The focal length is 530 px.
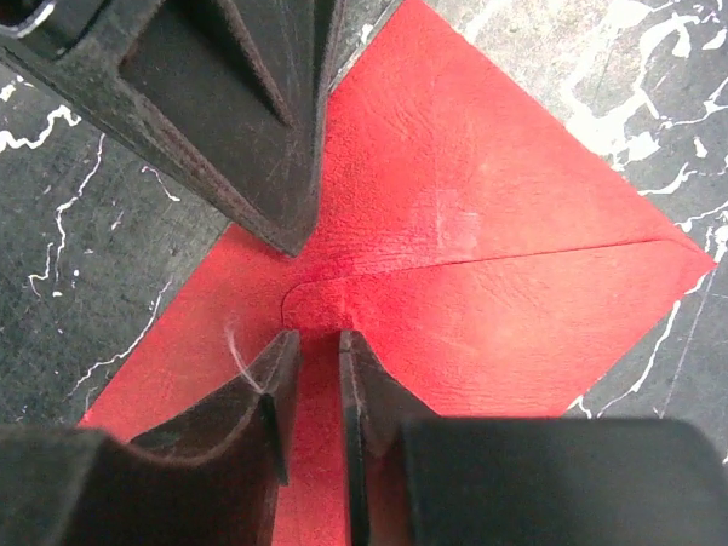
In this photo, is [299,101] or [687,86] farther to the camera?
[687,86]

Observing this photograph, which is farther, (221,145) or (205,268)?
(205,268)

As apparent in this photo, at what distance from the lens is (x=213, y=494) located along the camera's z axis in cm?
5.0

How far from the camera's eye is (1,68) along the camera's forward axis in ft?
0.449

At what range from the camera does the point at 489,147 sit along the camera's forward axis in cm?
14.0

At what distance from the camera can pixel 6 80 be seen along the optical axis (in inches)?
5.42

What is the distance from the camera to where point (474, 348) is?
152 mm

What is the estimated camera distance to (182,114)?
0.087 metres

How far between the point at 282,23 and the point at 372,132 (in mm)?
45

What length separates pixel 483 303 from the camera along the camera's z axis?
14.9 cm

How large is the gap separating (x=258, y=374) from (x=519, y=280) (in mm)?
79

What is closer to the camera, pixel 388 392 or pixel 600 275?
pixel 388 392

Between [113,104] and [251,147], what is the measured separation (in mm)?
37

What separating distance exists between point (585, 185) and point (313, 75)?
7.8cm

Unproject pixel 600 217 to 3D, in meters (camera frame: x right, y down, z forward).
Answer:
(0.064, -0.015, 0.144)

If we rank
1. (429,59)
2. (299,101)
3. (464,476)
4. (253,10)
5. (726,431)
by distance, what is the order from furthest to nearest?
(726,431) → (429,59) → (299,101) → (253,10) → (464,476)

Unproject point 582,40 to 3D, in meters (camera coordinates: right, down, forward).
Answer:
(0.056, -0.060, 0.137)

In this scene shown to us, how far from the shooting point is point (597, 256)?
0.481 ft

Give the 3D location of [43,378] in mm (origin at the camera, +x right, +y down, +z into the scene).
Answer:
(-98, 32, 156)

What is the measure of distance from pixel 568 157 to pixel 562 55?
2.6 centimetres

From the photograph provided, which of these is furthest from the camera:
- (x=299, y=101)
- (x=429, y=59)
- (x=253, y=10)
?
(x=429, y=59)

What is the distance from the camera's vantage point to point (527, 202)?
0.143 meters
